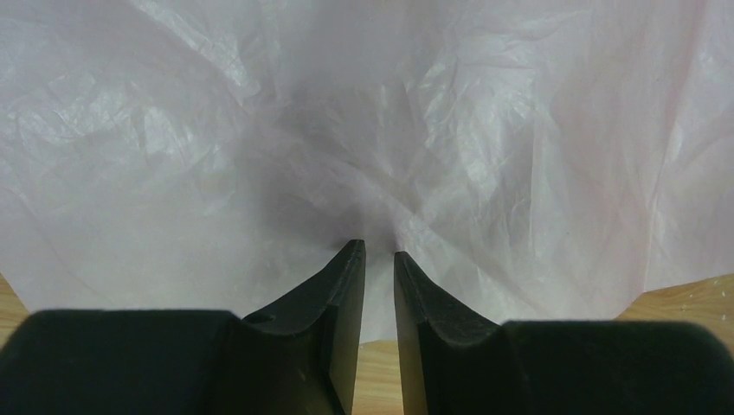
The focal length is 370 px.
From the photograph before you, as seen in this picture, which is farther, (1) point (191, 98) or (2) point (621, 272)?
(2) point (621, 272)

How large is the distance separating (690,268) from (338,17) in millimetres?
224

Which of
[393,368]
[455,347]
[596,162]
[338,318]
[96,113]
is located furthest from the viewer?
[393,368]

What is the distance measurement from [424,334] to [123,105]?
0.364ft

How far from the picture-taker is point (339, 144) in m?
0.13

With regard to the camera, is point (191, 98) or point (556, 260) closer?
point (191, 98)

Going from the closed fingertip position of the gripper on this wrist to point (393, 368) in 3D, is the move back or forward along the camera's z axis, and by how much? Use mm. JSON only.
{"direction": "forward", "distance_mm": 32}

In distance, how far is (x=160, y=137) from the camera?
0.12 m

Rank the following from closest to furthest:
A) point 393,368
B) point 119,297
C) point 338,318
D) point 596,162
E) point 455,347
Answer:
point 455,347
point 338,318
point 119,297
point 596,162
point 393,368

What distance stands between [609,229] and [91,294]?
219mm

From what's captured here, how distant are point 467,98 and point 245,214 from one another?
0.09 meters

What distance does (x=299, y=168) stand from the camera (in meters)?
0.13

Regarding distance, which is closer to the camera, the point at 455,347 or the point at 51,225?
the point at 455,347

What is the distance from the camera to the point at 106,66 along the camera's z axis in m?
0.11

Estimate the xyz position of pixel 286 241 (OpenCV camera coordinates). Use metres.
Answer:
(-0.033, 0.012, 0.142)

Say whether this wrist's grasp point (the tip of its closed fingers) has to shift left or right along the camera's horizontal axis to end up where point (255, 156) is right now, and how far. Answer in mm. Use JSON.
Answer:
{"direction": "left", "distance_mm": 39}

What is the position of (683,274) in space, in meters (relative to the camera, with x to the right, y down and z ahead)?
(0.170, 0.035, 0.203)

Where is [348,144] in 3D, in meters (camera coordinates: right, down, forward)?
(-0.009, -0.024, 0.133)

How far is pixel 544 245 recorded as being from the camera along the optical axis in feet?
0.56

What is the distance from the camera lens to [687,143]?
0.17m

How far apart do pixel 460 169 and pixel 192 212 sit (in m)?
0.10

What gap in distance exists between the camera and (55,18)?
0.335ft

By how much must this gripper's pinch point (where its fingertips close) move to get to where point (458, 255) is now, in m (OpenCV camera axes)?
(0.038, 0.001, 0.015)

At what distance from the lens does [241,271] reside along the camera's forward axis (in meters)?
0.14

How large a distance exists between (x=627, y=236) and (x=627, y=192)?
2.5 cm

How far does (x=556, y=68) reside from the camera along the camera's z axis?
13.9 centimetres

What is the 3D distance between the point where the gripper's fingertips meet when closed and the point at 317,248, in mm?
22
